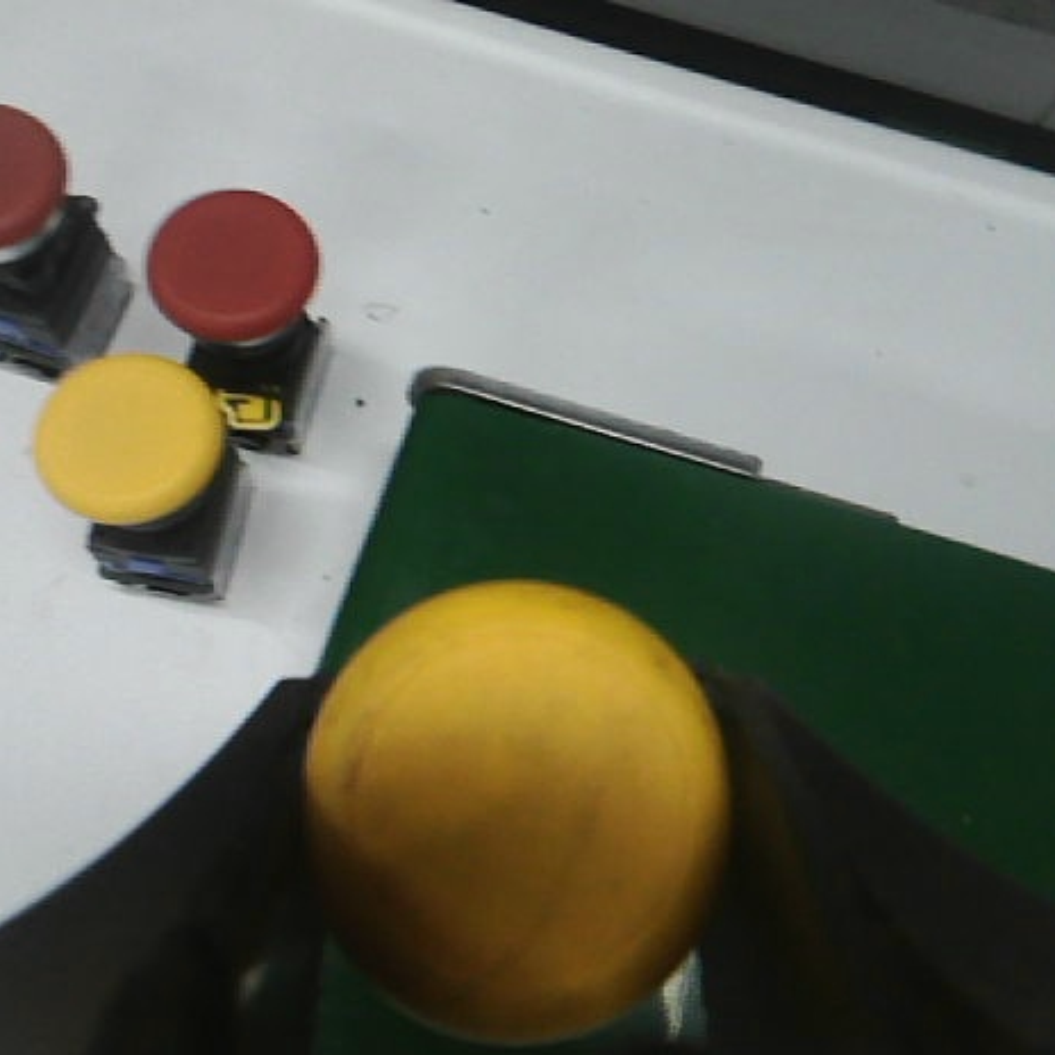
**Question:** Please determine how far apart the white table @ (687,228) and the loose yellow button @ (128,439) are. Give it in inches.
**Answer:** 7.6

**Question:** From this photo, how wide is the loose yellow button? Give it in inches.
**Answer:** 1.5

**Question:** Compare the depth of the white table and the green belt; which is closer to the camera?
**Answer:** green belt

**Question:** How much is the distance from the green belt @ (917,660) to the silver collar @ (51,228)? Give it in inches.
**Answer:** 8.6

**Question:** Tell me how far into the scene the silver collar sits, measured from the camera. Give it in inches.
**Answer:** 10.3

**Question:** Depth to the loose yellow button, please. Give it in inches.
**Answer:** 9.2

